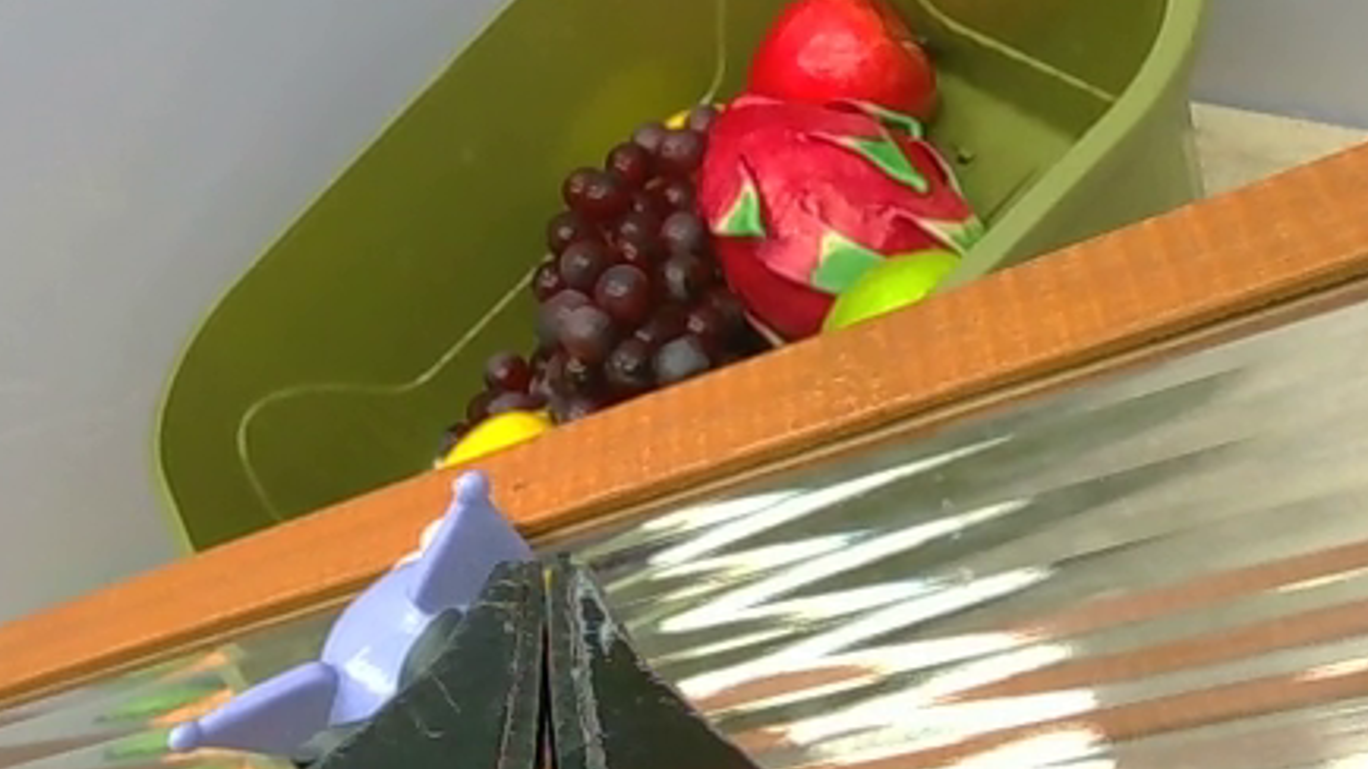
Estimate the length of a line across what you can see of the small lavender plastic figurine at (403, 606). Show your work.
Real size ~ 4.4 cm
Edges: (242, 748), (505, 517)
Size in pixels = sqrt((505 - 242)**2 + (748 - 517)**2) = 350 px
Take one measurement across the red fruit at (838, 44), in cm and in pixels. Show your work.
Real size ~ 6.7 cm
Edges: (765, 35), (928, 57)
Size in pixels = sqrt((928 - 765)**2 + (57 - 35)**2) = 164 px
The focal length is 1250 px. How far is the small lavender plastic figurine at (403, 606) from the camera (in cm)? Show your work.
Distance = focal length * real size / size in pixels = 1250 * 4.4 / 350 = 15.7 cm
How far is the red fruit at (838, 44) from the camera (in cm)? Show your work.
Distance = focal length * real size / size in pixels = 1250 * 6.7 / 164 = 51.1 cm
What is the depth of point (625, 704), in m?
0.096
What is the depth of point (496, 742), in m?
0.089
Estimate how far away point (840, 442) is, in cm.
18.0
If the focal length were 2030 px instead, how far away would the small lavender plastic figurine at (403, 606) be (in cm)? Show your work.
Distance = focal length * real size / size in pixels = 2030 * 4.4 / 350 = 25.5 cm
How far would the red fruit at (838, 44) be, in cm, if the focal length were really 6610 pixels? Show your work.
Distance = focal length * real size / size in pixels = 6610 * 6.7 / 164 = 270.0 cm
